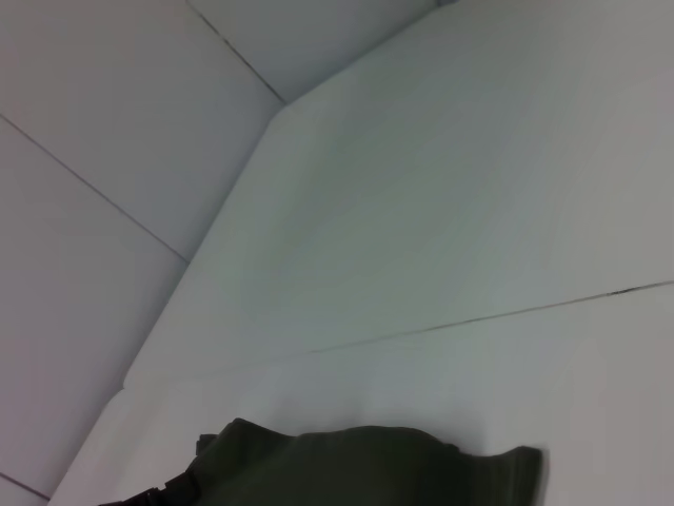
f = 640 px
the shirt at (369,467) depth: 0.44 m.
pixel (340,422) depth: 0.49 m.
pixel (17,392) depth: 0.83 m.
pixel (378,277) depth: 0.59 m.
